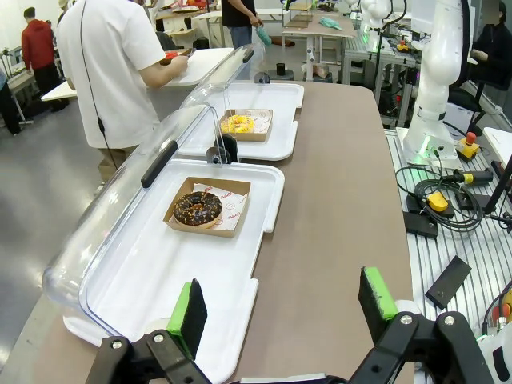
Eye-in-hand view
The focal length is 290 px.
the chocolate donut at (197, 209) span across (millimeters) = 91
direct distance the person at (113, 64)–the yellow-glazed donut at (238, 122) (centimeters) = 48.0
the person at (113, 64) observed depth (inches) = 31.6
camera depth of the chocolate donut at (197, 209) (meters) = 0.539
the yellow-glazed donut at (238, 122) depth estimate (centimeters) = 76.6
